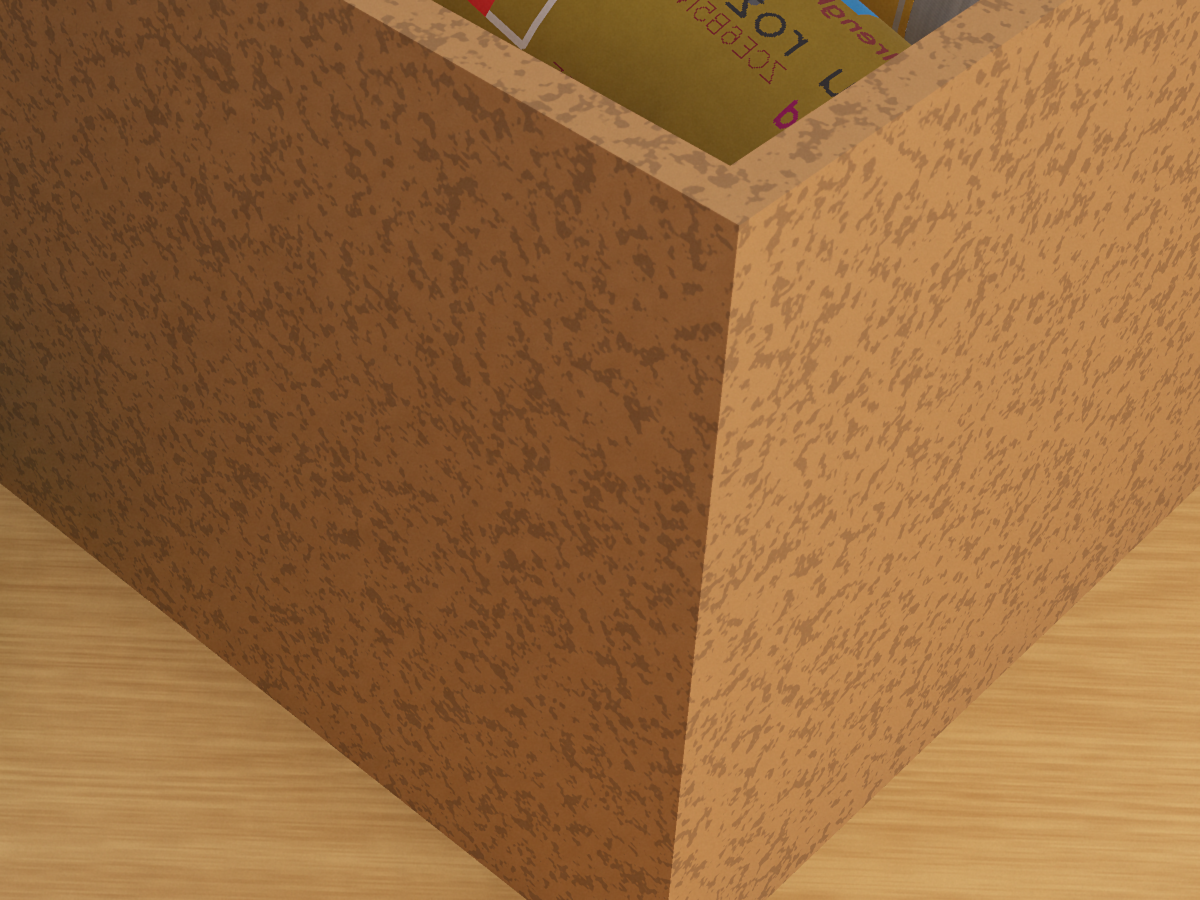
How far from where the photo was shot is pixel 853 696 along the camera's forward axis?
1.295ft

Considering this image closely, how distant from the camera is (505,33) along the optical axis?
1.374ft

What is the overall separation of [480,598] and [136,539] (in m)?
0.108

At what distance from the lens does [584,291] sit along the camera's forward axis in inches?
12.11

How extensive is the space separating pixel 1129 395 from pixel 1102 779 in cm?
7.3

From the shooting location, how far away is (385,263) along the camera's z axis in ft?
1.108

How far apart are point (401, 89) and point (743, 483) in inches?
2.82

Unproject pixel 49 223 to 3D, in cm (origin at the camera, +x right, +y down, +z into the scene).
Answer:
(-9.7, -4.0, 40.6)

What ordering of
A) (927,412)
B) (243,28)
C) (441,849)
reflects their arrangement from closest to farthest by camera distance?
(243,28) < (927,412) < (441,849)

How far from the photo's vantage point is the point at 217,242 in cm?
36.8

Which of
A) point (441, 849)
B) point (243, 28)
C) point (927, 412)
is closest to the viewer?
point (243, 28)

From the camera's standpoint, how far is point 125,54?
0.358 metres

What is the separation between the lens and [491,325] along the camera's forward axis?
0.327 meters

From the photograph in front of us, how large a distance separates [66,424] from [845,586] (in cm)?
16.4

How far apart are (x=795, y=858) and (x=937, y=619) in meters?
0.051

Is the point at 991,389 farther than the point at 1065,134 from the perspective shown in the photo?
Yes

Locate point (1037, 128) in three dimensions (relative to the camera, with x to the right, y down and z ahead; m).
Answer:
(0.064, -0.047, 0.334)

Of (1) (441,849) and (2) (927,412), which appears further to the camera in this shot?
(1) (441,849)

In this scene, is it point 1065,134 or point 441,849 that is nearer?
point 1065,134

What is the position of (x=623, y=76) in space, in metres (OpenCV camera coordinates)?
(0.004, -0.066, 0.407)

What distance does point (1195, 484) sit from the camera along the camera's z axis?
49.3 cm

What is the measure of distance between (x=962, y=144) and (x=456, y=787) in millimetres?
156

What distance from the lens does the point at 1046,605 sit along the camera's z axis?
1.490ft
